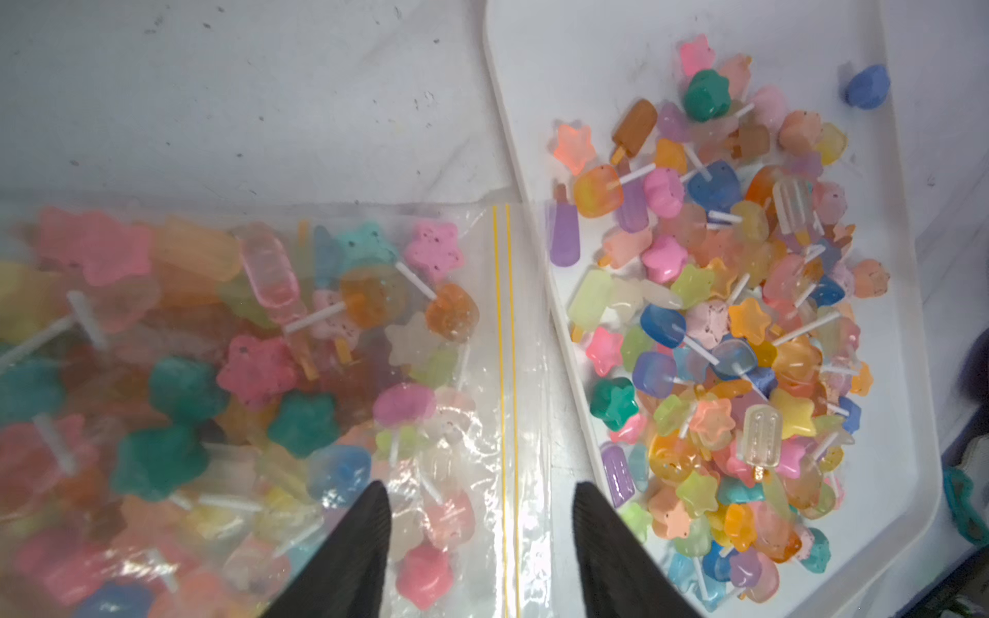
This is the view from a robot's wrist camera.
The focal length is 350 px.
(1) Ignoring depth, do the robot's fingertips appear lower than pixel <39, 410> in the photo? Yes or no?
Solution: Yes.
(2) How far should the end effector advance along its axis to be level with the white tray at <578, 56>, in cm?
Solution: 13.3 centimeters.
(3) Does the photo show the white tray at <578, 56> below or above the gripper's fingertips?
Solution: Above.
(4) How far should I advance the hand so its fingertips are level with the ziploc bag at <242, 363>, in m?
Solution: 0.033 meters.
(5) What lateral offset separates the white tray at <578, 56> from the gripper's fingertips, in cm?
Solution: 4.3 centimeters to the right.
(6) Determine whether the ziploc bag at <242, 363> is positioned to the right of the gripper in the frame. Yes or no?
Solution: No.
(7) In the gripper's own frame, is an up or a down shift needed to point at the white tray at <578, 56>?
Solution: Up.
